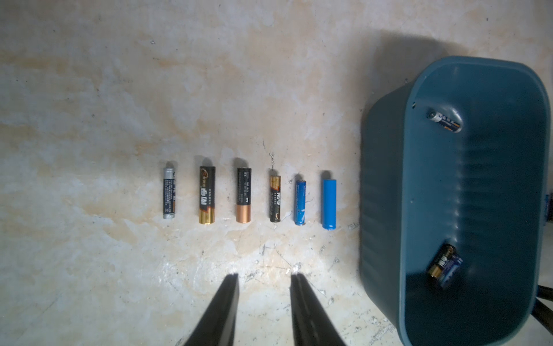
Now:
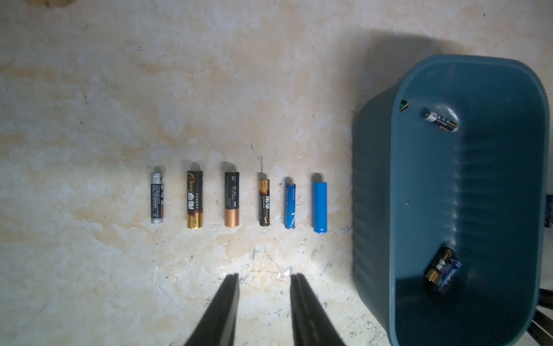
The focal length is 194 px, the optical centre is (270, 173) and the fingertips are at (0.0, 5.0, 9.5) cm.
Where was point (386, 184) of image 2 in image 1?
[399, 181]
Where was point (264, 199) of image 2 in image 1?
[275, 195]
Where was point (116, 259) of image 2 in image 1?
[127, 254]
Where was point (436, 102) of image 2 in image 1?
[441, 103]
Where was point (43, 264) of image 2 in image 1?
[52, 259]
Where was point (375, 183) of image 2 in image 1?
[386, 181]
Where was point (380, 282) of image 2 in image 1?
[390, 278]
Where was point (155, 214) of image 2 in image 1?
[167, 210]
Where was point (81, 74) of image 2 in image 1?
[94, 67]
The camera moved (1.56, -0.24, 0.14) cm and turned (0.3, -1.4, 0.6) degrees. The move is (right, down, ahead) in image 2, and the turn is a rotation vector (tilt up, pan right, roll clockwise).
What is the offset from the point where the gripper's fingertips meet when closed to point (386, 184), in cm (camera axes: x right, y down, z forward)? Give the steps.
Same point in image 1: (399, 181)
Lens distortion: small
With the camera's turn undone = (399, 181) rotated by (-0.3, 1.4, -0.6) degrees = (406, 181)
Shift in x = 406 − 386 = 20 px
Pixels from centre = 406 − 270 = 136 px
Depth = (focal length × move right − pixels from centre × move ahead) ÷ shift = (194 × 1.56 − 136 × 0.14) ÷ 20 = (302.64 − 19.04) ÷ 20 = 283.6 ÷ 20 = 14.2 cm
Right of the camera = (x − centre x) × depth ÷ focal length = (386 − 270) × 14.2 ÷ 194 = 8.5 cm
Down from the camera = (y − centre y) × depth ÷ focal length = (184 − 173) × 14.2 ÷ 194 = 0.8 cm
Offset = (right, down, depth) − fingertips = (8.5, 0.8, 14.2) − (0.0, 5.0, 9.5) = (8.5, -4.2, 4.7) cm
Between the fingers? no
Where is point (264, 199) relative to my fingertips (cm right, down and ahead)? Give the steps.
Same point in image 1: (275, 195)
Lens distortion: small
With the camera's turn undone = (275, 195) rotated by (-0.3, 1.4, -0.6) degrees = (280, 196)
Shift in x = 280 − 264 = 16 px
Pixels from centre = 280 − 270 = 10 px
Depth = (focal length × move right − pixels from centre × move ahead) ÷ shift = (194 × 1.56 − 10 × 0.14) ÷ 16 = (302.64 − 1.4) ÷ 16 = 301.24 ÷ 16 = 18.8 cm
Right of the camera = (x − centre x) × depth ÷ focal length = (264 − 270) × 18.8 ÷ 194 = -0.6 cm
Down from the camera = (y − centre y) × depth ÷ focal length = (199 − 173) × 18.8 ÷ 194 = 2.5 cm
Offset = (right, down, depth) − fingertips = (-0.6, 2.5, 18.8) − (0.0, 5.0, 9.5) = (-0.6, -2.5, 9.3) cm
Between the fingers? no
